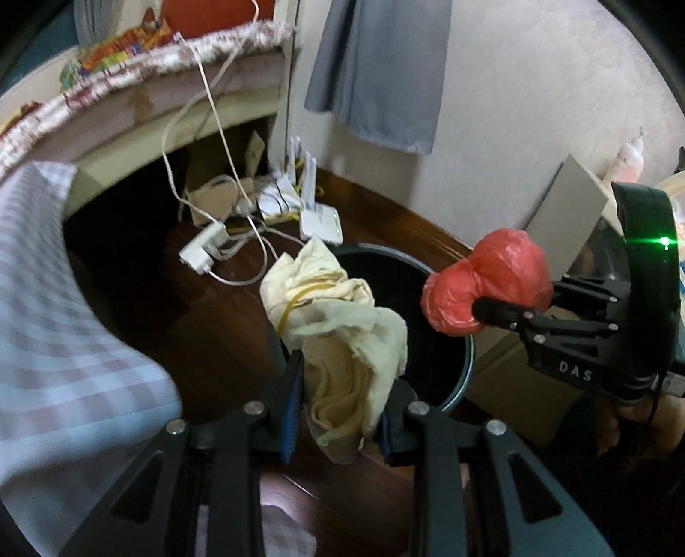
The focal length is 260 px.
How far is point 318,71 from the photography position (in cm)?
39.7

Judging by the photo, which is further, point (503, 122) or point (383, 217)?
point (383, 217)

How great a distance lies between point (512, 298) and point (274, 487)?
0.449 m

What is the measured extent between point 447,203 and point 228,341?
2.054 ft

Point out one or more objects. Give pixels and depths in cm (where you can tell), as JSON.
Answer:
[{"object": "crumpled cream-yellow plastic bag", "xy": [338, 338], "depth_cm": 10.2}, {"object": "red plastic bag", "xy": [488, 285], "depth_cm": 15.8}, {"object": "checkered tablecloth", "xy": [64, 325]}, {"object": "round black trash bin", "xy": [445, 342], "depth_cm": 33.2}]

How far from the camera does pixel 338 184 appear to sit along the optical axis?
791 millimetres

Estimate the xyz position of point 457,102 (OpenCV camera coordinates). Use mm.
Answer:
(274, -420, 419)

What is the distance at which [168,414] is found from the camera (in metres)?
0.111

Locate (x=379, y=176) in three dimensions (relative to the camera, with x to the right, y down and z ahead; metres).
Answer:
(0.131, -0.333, 0.695)

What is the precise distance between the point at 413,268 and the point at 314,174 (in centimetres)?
45.9

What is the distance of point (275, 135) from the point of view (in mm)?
744

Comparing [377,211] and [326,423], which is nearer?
[326,423]

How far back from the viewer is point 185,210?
0.663m

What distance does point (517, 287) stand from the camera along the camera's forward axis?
0.468ft

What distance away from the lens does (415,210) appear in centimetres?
69.8

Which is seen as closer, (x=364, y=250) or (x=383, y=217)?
(x=364, y=250)

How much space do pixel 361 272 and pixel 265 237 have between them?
0.393m

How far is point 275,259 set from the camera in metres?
0.637
